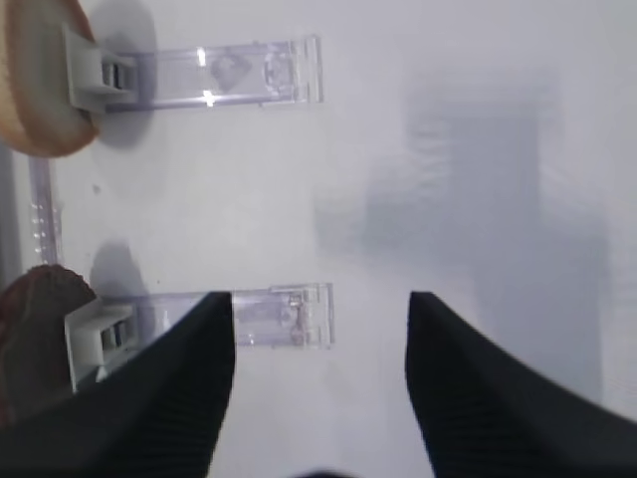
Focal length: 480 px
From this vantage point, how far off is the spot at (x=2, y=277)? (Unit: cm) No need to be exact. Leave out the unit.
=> 30
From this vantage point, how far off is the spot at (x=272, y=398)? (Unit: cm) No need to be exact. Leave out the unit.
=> 30
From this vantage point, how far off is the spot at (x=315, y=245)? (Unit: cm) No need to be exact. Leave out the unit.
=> 29
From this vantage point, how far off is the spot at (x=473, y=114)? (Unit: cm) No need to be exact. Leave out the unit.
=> 28
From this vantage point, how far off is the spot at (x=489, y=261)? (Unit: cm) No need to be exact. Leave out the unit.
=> 29
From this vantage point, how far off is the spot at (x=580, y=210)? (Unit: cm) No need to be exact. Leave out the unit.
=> 28
